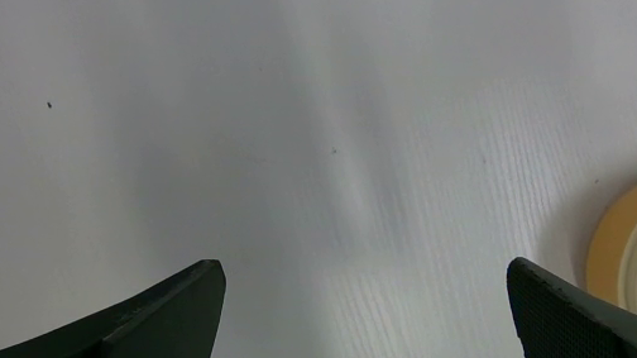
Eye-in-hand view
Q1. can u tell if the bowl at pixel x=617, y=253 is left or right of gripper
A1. Right.

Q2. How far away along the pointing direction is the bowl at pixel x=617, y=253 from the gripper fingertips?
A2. 6.9 cm.

